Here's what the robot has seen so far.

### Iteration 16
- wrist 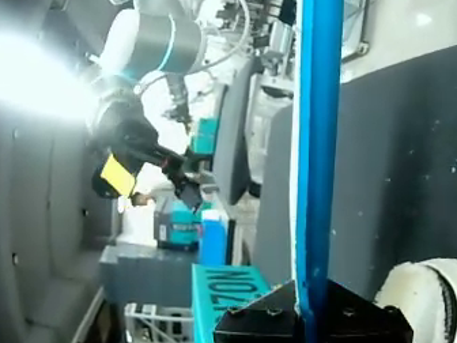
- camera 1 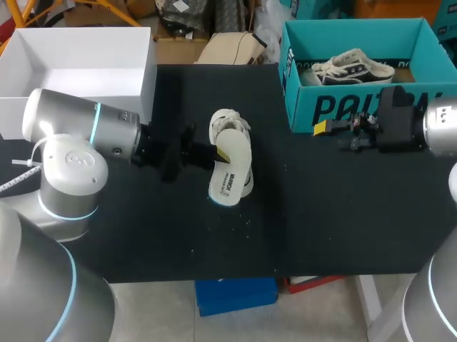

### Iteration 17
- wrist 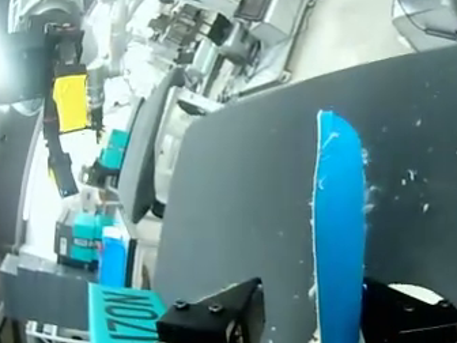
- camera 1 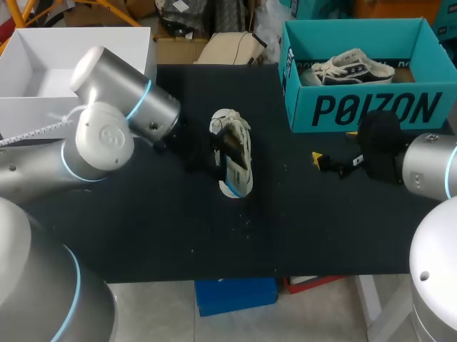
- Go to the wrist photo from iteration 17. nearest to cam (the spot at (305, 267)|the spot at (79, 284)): the spot at (305, 267)
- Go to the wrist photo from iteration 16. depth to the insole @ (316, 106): 2.5 inches
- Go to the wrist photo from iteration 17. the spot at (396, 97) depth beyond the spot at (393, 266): 1.2 inches
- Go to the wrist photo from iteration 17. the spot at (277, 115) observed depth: 12.9 inches
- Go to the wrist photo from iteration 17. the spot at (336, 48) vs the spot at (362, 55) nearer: the spot at (362, 55)
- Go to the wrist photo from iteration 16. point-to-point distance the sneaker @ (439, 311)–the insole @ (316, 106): 5.4 inches
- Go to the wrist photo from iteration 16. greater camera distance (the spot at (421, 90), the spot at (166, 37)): the spot at (166, 37)
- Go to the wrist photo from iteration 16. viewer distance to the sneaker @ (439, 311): 4.3 inches
